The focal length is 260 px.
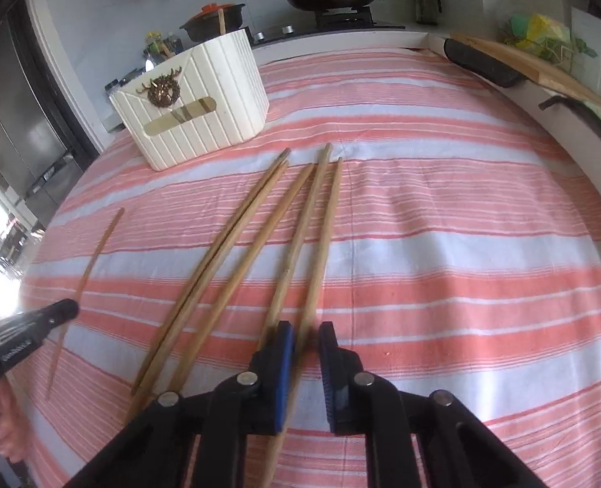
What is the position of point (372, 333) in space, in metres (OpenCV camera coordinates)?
(0.035, 0.044, 0.117)

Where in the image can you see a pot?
[214,16]

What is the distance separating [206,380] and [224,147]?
239 millimetres

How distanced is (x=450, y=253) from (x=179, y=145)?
288 mm

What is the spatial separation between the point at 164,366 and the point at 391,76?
1.465 ft

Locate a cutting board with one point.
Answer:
(526,65)

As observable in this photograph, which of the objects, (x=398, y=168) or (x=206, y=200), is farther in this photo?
(x=206, y=200)

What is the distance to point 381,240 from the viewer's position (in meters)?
0.149

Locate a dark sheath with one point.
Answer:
[481, 65]

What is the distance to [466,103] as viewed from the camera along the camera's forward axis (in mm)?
243

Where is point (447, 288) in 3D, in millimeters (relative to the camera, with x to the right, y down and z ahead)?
(77, 23, 117)

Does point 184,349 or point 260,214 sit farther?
point 260,214

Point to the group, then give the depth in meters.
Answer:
(248, 259), 0.159 meters

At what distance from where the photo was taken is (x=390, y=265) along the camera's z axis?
5.41 inches

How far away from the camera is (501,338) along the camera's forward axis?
0.094m

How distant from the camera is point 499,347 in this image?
92mm

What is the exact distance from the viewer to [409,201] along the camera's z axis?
6.38 inches

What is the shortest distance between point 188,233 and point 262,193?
0.067 metres

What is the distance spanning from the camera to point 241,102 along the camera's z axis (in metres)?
0.235

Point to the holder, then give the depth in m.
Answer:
[192, 105], 0.224 m

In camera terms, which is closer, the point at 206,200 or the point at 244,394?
the point at 244,394

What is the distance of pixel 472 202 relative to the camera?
0.491 ft
